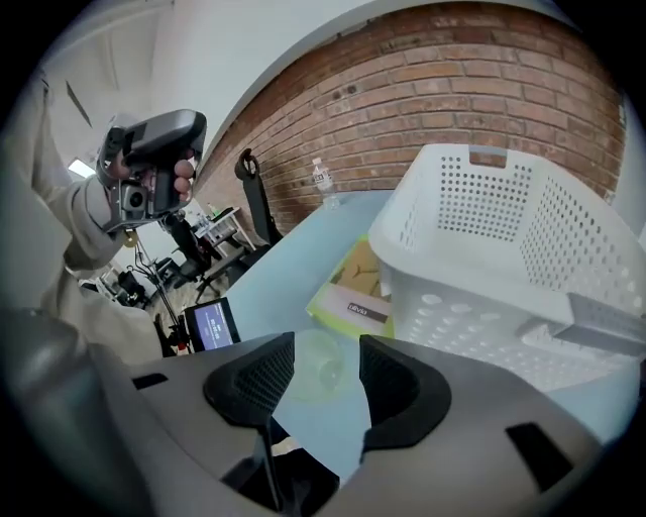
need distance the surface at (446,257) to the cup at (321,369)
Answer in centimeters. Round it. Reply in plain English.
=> Around 31 cm.
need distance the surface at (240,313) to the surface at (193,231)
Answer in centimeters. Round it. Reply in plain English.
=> Around 218 cm.
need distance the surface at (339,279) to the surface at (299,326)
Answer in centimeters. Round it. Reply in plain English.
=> Around 12 cm.
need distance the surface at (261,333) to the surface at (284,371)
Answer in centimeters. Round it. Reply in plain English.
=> Around 25 cm.
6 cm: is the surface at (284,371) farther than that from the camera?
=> yes
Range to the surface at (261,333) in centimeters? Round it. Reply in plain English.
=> Close to 30 cm.
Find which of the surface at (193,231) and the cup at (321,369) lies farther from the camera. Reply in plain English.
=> The surface at (193,231) sits farther back.
